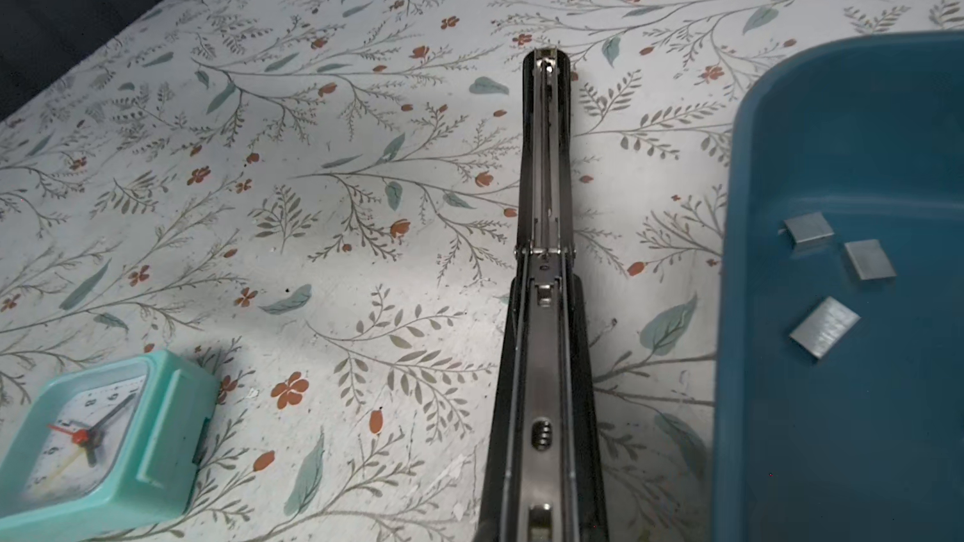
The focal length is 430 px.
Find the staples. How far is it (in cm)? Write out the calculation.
Pixel: (820, 323)
Endpoints: (803, 348), (845, 306)
Apparent span = sqrt((845 - 803)**2 + (348 - 306)**2) = 59 px
Real span ~ 2.3 cm
Distance from the camera = focal length * real span / apparent span = 430 * 2.3 / 59 = 16.8 cm
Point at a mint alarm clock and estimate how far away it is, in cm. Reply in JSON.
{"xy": [91, 447], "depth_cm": 16.9}
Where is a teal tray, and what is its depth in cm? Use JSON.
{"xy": [946, 127], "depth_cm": 16.0}
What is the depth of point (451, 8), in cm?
35.9
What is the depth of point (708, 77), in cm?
25.7
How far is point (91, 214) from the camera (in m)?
0.29
